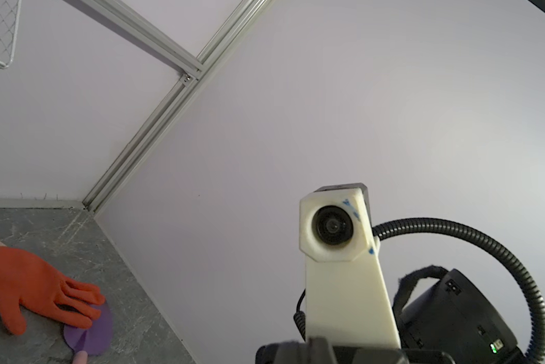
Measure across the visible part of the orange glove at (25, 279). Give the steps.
Physical size: about 10.3 cm
Edge pixels: (3, 323), (37, 256)
Size in pixels = sqrt((37 - 3)^2 + (323 - 256)^2) = 75 px
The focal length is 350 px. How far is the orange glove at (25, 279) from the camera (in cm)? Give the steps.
Depth = focal length * physical size / size in pixels = 350 * 10.3 / 75 = 48.1 cm
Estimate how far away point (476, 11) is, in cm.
69.7
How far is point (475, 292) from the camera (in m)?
0.228
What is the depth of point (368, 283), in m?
0.171
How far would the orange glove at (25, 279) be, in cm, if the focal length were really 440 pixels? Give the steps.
Depth = focal length * physical size / size in pixels = 440 * 10.3 / 75 = 60.4 cm
